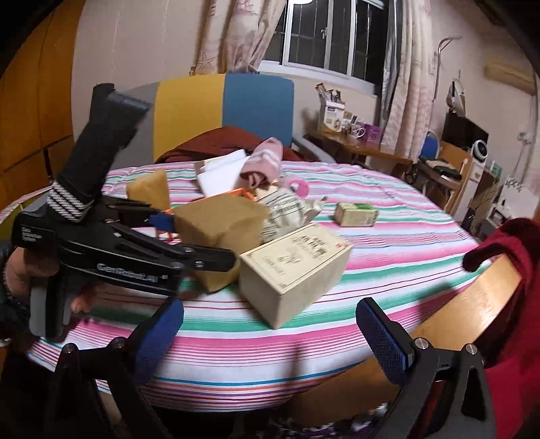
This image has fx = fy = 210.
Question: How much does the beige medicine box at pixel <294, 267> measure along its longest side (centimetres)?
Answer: 10.8 centimetres.

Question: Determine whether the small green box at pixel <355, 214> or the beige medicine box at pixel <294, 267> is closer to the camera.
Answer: The beige medicine box.

